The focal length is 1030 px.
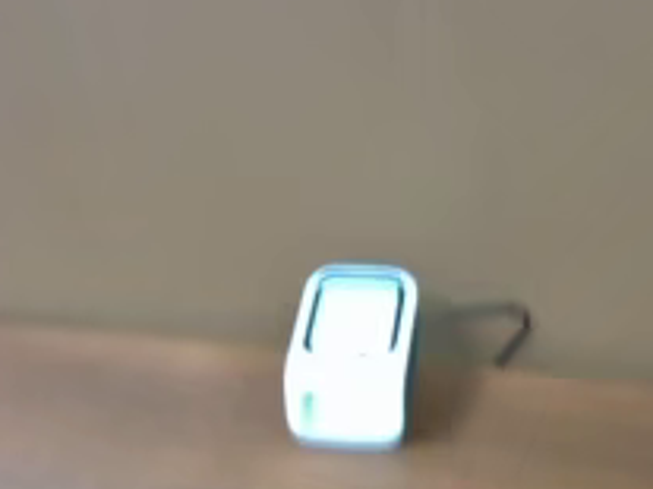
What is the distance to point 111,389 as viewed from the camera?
879 millimetres

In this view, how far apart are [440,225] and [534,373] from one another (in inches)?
6.12

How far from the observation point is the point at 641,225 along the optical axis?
779 millimetres

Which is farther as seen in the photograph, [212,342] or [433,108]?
[212,342]

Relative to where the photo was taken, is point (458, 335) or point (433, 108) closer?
point (433, 108)

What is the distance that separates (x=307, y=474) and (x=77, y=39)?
377 mm

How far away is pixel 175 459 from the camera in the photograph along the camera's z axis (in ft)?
2.592

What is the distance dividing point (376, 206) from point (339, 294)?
0.080 m

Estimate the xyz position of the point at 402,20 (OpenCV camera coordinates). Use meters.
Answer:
(0.058, -0.162, 0.765)

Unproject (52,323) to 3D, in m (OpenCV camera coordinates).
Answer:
(-0.238, 0.073, 0.981)

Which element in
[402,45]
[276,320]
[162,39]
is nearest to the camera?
[402,45]

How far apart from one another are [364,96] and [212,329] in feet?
0.883

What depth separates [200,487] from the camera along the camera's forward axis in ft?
2.494

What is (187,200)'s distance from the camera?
2.922 ft

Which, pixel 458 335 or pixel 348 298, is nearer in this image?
pixel 348 298

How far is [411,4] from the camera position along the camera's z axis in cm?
75.6

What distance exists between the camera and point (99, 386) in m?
0.886

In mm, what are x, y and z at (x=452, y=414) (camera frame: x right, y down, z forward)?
(101, 135, 806)

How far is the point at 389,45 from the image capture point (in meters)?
0.777

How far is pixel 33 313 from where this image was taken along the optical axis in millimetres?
994

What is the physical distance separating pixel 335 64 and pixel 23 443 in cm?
37.3

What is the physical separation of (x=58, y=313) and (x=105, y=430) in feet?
0.612

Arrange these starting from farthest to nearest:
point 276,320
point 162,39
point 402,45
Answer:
point 276,320 → point 162,39 → point 402,45
